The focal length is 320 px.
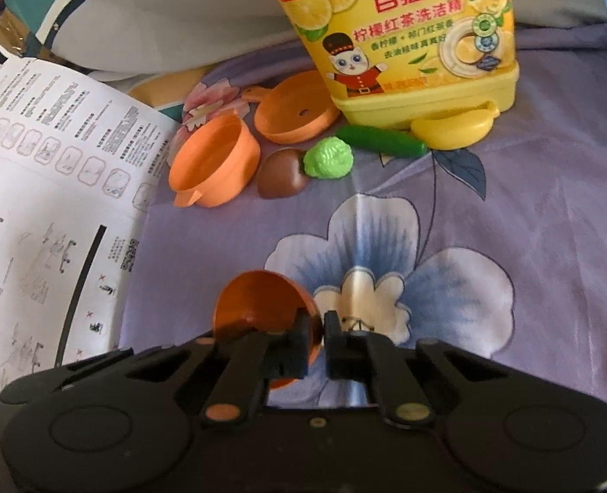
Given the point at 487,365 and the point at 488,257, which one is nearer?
the point at 487,365

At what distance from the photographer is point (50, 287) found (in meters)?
0.304

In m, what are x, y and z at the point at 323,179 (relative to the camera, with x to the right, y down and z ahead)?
(0.015, -0.053, 0.255)

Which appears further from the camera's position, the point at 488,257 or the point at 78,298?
the point at 78,298

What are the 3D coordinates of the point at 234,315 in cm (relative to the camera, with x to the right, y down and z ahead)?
(-3.6, 3.6, 16.3)

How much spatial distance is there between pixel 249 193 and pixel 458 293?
0.641ft

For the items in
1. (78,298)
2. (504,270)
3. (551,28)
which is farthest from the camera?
(78,298)

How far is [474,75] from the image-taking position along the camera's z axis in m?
0.174

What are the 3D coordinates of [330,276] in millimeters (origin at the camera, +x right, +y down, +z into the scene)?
(18, 20, 215)

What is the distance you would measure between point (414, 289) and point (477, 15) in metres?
0.175

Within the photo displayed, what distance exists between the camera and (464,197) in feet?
0.631

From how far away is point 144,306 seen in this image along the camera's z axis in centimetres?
29.3

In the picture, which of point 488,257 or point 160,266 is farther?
point 160,266

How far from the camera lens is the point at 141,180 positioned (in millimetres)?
412

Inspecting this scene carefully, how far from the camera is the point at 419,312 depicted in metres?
0.178

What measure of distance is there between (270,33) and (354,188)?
19.2 cm

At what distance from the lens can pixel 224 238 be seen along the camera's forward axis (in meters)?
0.278

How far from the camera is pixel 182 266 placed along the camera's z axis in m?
0.289

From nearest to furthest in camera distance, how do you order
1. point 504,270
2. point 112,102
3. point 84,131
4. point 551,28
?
point 504,270 < point 551,28 < point 84,131 < point 112,102

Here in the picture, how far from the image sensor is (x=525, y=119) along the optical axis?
189 mm

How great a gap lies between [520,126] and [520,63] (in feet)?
0.273

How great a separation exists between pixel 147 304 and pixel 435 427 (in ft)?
0.993

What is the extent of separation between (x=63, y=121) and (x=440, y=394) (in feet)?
1.757
